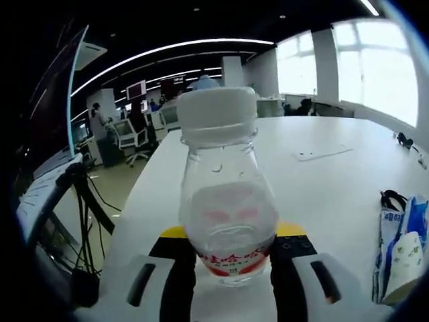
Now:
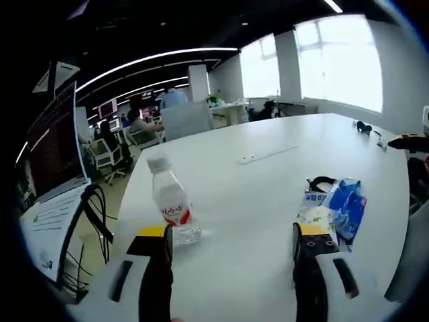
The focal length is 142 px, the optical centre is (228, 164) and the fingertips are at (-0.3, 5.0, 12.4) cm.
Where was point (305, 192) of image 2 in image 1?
[382, 209]
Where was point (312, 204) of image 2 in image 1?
[391, 225]
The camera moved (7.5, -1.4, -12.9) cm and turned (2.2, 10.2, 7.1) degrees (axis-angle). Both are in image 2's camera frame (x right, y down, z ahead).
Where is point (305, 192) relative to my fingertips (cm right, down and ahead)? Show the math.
In image 1: (382, 209)
Lens distortion: too large to triangulate
Estimated depth ≈ 30.3 cm
Right of the camera ≈ 18.6 cm
Down from the camera ≈ 6.7 cm
From the fingertips = (right, down, depth) − fingertips = (18.6, 6.7, 30.3) − (-0.3, 5.0, 12.4) = (18.9, 1.7, 17.9) cm
Is that point where the fingertips would close? no
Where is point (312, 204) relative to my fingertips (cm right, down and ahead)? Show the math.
In image 1: (391, 225)
Lens distortion: too large to triangulate
Estimated depth ≈ 26.9 cm
Right of the camera ≈ 18.9 cm
Down from the camera ≈ 8.9 cm
From the fingertips = (right, down, depth) − fingertips = (18.9, 8.9, 26.9) − (-0.3, 5.0, 12.4) = (19.2, 3.9, 14.5) cm
Is that point where the fingertips would close? no
